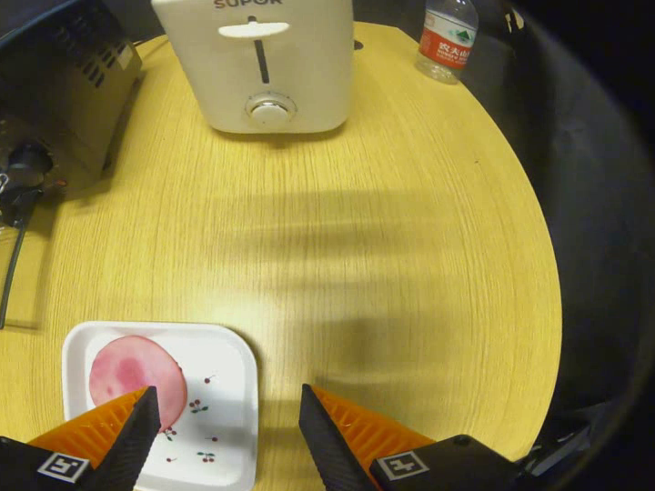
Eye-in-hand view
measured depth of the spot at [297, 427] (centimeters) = 15.0
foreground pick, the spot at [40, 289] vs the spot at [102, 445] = spot at [102, 445]
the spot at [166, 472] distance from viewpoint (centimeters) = 12.0
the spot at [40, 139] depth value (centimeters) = 12.1
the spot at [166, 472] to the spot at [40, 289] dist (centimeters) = 20.9
